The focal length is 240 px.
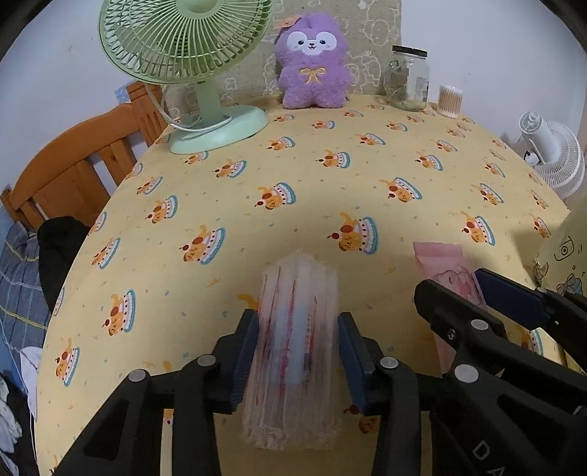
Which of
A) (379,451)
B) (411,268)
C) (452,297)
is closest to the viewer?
(379,451)

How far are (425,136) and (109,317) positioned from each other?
0.430 m

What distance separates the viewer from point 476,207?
7.11 inches

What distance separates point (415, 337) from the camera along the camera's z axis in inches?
4.40

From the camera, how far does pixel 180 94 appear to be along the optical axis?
1.396 feet

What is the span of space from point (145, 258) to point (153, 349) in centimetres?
8.3

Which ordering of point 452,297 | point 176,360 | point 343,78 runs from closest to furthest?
point 452,297, point 176,360, point 343,78

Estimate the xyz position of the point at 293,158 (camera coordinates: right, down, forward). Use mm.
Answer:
(0, -89, 254)

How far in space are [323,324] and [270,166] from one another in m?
0.186

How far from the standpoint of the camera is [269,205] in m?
0.200

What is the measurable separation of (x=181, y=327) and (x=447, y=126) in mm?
486

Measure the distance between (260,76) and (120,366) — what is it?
544mm

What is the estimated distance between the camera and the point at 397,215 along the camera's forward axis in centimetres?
17.9

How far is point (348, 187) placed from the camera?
209mm

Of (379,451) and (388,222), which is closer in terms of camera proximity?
(379,451)

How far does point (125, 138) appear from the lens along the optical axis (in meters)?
0.458

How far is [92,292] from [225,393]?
18.3cm

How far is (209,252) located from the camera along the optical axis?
169 millimetres

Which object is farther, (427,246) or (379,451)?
(427,246)

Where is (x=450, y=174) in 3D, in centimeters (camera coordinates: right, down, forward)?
(17.6, -7.5, 22.0)

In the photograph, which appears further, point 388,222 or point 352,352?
point 388,222

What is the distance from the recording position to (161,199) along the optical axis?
230mm

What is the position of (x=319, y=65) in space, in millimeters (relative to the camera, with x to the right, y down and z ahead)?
(44, -306, 336)
